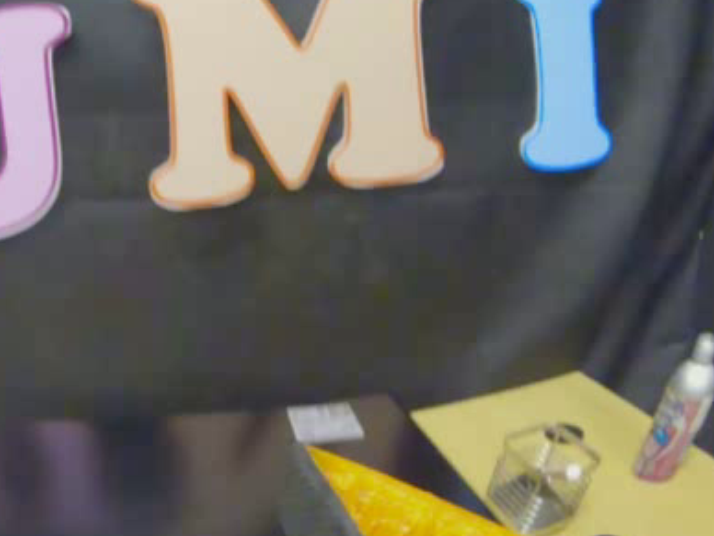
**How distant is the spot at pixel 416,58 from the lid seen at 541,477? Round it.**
About 0.54 metres apart.

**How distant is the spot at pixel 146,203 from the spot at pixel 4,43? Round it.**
About 0.26 metres apart.

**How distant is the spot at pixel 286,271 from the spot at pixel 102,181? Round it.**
About 0.24 metres apart.

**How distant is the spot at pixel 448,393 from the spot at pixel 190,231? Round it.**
About 0.45 metres apart.

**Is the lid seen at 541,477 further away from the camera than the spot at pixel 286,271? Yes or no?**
No

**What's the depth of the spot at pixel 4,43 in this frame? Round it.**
The depth is 0.52 metres.

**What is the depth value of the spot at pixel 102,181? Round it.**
Roughly 0.61 metres from the viewpoint.

